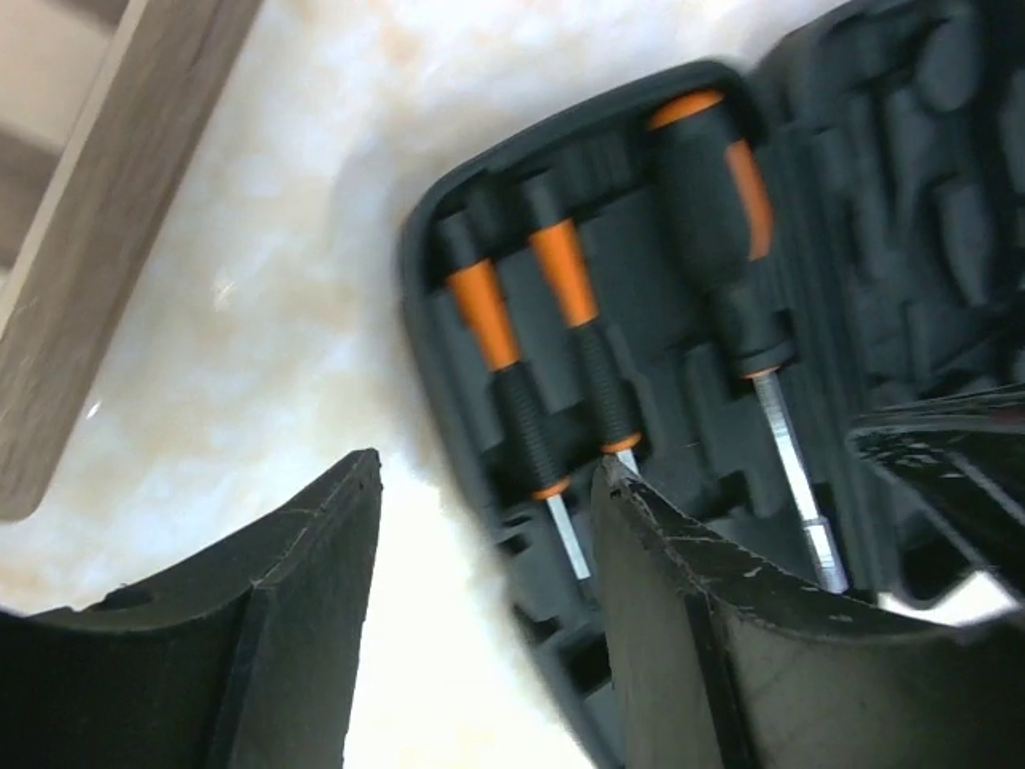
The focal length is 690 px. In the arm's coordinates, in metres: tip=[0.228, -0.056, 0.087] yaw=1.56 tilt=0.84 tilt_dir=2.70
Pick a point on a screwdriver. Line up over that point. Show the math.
Screwdriver: at (471, 281)
Where the gripper would land: (376, 416)
Offset right in the image ≈ 0.022 m
Offset up in the image ≈ 0.042 m
Image right, in the arm's axes = (cos(yaw), sin(yaw)) = (cos(1.56), sin(1.56)) = (0.011, 1.000)
Image up, in the arm's axes = (-sin(yaw), cos(yaw)) = (-1.000, 0.011)
Move = offset right · image right + offset up · image up = 0.022 · (0.011, 1.000) + 0.042 · (-1.000, 0.011) = (-0.042, 0.022) m
Target = tip + move = (0.228, -0.056) + (-0.042, 0.022) = (0.186, -0.034) m
Distance to move = √((-0.042)² + 0.022²) = 0.047 m
Lined up already (within 0.02 m)? 0.047 ≥ 0.02, so no
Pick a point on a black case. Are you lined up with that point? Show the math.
Black case: at (891, 104)
Where the gripper would land: (376, 416)
Offset right in the image ≈ 0.206 m
Offset up in the image ≈ 0.113 m
Image right, in the arm's axes = (cos(yaw), sin(yaw)) = (cos(1.56), sin(1.56)) = (0.011, 1.000)
Image up, in the arm's axes = (-sin(yaw), cos(yaw)) = (-1.000, 0.011)
Move = offset right · image right + offset up · image up = 0.206 · (0.011, 1.000) + 0.113 · (-1.000, 0.011) = (-0.111, 0.207) m
Target = tip + move = (0.228, -0.056) + (-0.111, 0.207) = (0.117, 0.151) m
Distance to move = √((-0.111)² + 0.207²) = 0.235 m
Lined up (within 0.02 m)? 0.235 ≥ 0.02, so no
